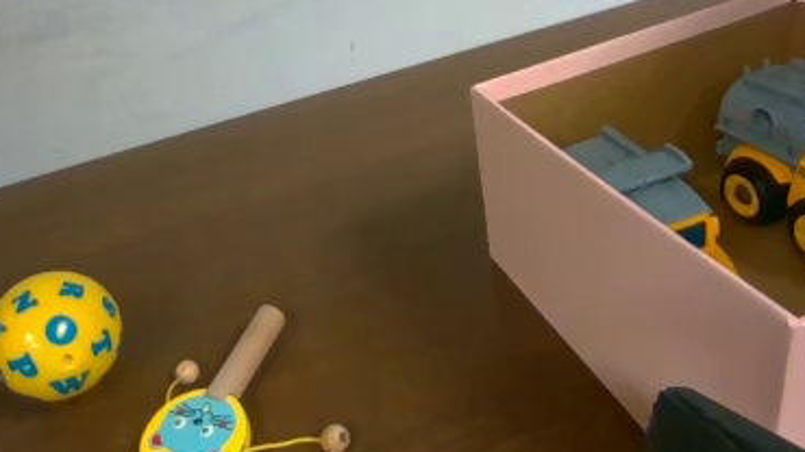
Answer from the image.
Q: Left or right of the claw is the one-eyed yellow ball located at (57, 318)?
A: Relative to the end effector, the one-eyed yellow ball located at (57, 318) falls on the left.
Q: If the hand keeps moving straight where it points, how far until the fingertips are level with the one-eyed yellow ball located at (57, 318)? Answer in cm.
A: In the gripper's forward direction, the gap from the tips to the one-eyed yellow ball located at (57, 318) measures 19.8 centimeters.
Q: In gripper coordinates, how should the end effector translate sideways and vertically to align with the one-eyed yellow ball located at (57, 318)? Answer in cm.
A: The in-plane displacement from the gripper axis to the one-eyed yellow ball located at (57, 318) amounts to 12.2 centimeters to the left and 13.2 centimeters down.
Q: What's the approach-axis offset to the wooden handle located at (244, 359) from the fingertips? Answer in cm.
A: Measured along the approach axis, the fingertips are short of the wooden handle located at (244, 359) by 19.8 centimeters.
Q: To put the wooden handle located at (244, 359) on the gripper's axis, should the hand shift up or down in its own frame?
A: In the tool frame, the vertical direction toward the wooden handle located at (244, 359) is down.
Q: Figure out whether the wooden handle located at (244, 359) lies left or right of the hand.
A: To bring the tool in line with the wooden handle located at (244, 359), nudge it left.
